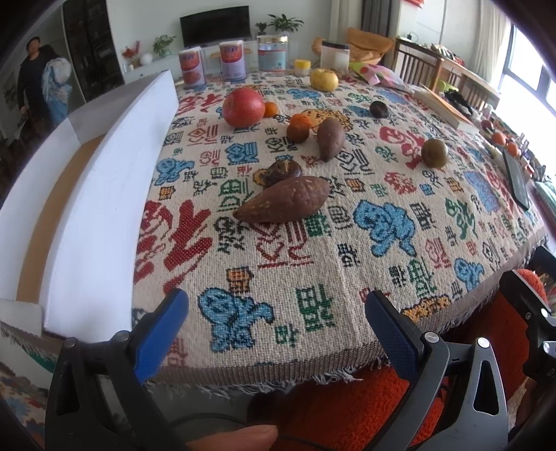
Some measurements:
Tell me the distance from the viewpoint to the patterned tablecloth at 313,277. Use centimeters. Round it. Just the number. 17
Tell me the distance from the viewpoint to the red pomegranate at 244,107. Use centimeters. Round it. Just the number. 27
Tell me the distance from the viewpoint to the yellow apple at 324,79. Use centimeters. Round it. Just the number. 38
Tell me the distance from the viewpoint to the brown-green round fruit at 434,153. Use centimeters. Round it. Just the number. 24
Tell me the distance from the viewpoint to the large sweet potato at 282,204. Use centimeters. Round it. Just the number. 18
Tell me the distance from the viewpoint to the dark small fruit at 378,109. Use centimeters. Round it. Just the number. 33
